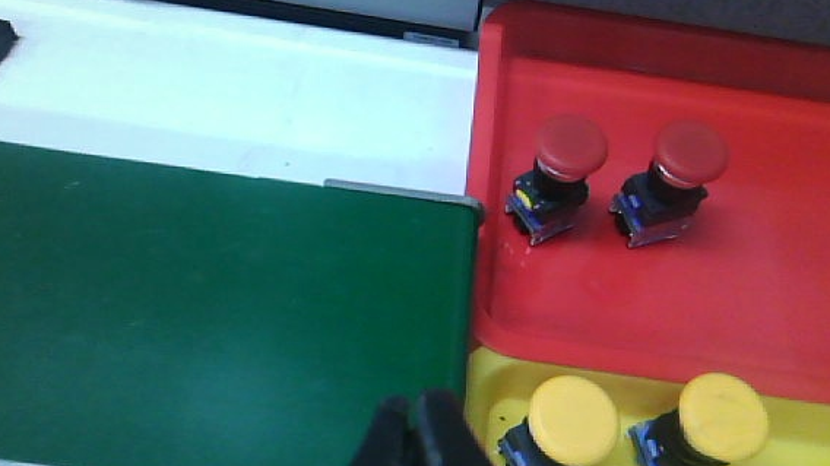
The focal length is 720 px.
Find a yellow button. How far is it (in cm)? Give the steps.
Position in the image: (572, 417)
Edge pixels: (539, 387), (607, 455)
Size in the image = √((607 - 539)² + (455 - 387)²) = 96 px
Real size ≈ 3.7 cm
Distance = focal length × real size / size in the image = 720 × 3.7 / 96 = 27.8 cm
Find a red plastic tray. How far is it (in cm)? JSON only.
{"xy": [767, 294], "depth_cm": 41.6}
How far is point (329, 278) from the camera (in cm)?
32.7
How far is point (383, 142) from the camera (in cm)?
45.3
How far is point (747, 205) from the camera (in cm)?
44.8
